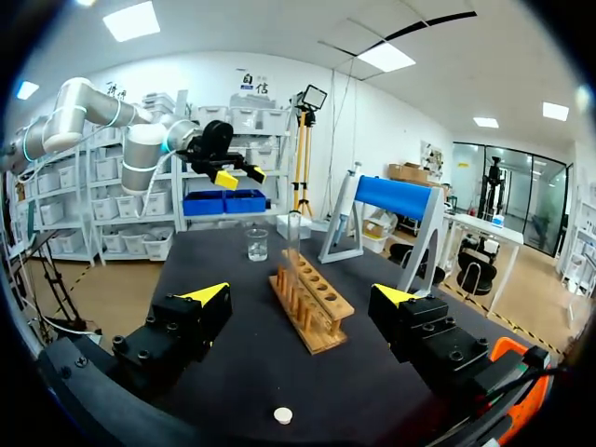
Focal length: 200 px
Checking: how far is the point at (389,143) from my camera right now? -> Its depth is about 10.6 feet.
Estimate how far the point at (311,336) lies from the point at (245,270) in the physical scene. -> Close to 1.0 feet.
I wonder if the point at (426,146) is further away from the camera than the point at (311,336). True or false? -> true
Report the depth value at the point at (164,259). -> The camera is 5.2 feet from the point at (164,259).
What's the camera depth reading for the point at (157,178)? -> Somewhere near 4.9 feet.
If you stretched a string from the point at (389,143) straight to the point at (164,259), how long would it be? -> It's about 12.8 feet.
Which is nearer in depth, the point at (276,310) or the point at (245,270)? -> The point at (276,310) is nearer the lens.
